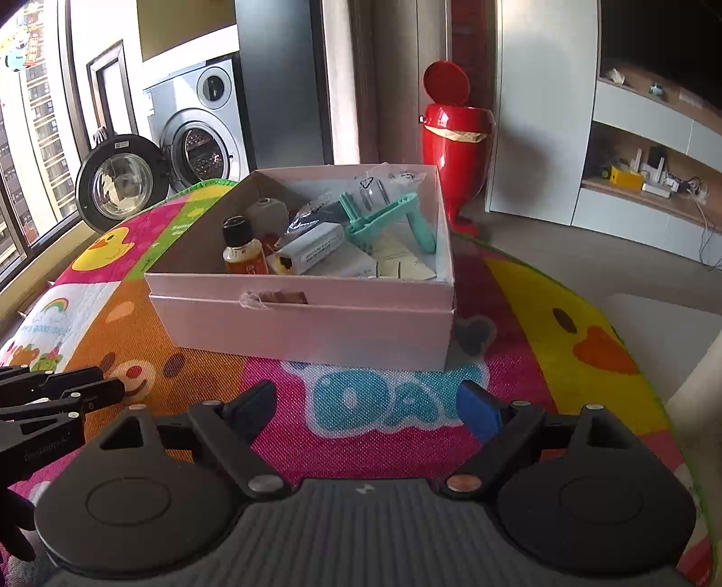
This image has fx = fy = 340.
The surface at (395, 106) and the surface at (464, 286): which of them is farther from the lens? The surface at (395, 106).
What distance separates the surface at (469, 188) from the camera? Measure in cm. 111.2 centimeters.
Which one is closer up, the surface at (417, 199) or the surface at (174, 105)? The surface at (417, 199).
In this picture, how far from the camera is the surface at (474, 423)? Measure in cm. 10.8 centimeters.
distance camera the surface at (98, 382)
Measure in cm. 17.0 centimeters.
